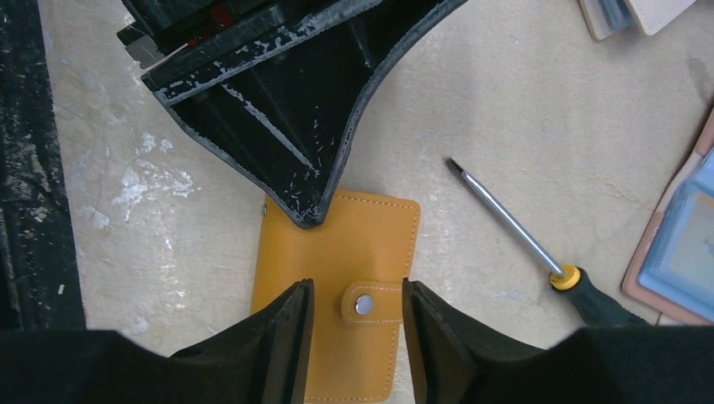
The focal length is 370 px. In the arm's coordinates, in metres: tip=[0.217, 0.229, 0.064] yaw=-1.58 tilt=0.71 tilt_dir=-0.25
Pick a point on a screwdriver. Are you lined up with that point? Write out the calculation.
Screwdriver: pixel (601, 311)
Where the gripper would land if lowered vertically: (349, 256)
Error right in the picture ~ 0.152 m
Error up in the picture ~ -0.045 m
Picture right, in the arm's axes = (cos(yaw), sin(yaw)) = (cos(-1.58), sin(-1.58)) = (-0.009, -1.000)
Picture up, in the arm's axes = (-sin(yaw), cos(yaw)) = (1.000, -0.009)
Move = error right * picture right + error up * picture up = 0.152 * (-0.009, -1.000) + (-0.045) * (1.000, -0.009) = (-0.046, -0.152) m
New position = tip + move = (0.217, 0.229) + (-0.046, -0.152) = (0.171, 0.077) m
Distance to move = sqrt((-0.046)**2 + (-0.152)**2) = 0.159 m
Lined up (within 0.02 m)? 0.159 >= 0.02, so no
